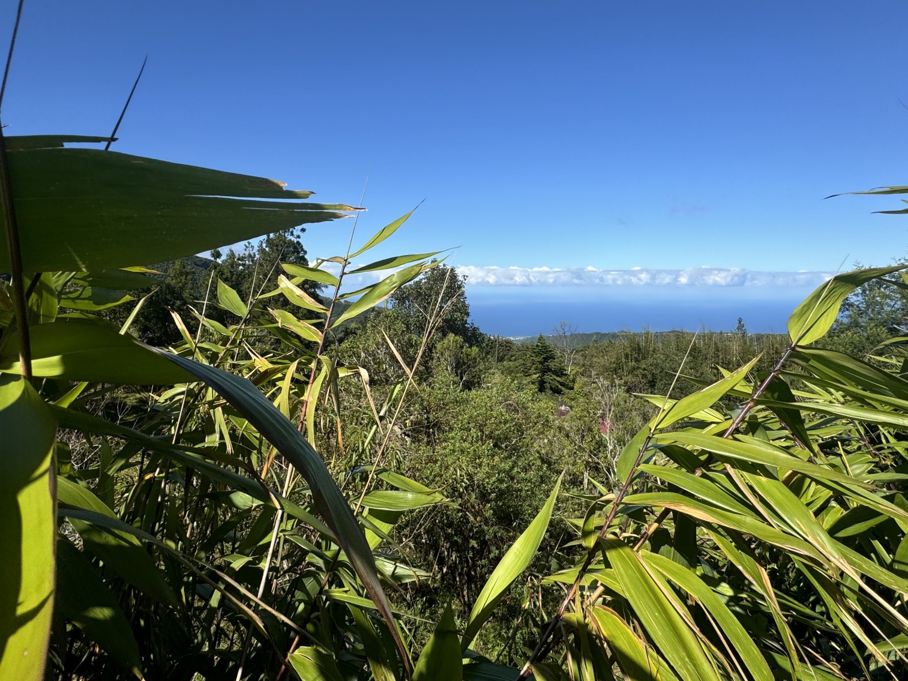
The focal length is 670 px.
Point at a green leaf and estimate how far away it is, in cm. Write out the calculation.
Position in the image: (307, 469)
Opposite edges: (165, 351), (405, 661)
Span in pixels = √((405 - 165)² + (661 - 351)²) = 392 px
True span ≈ 19.3 cm
Depth = focal length × true span / span in pixels = 670 × 19.3 / 392 = 33.0 cm
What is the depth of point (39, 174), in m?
0.332
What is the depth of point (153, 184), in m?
0.347
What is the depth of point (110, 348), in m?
0.382
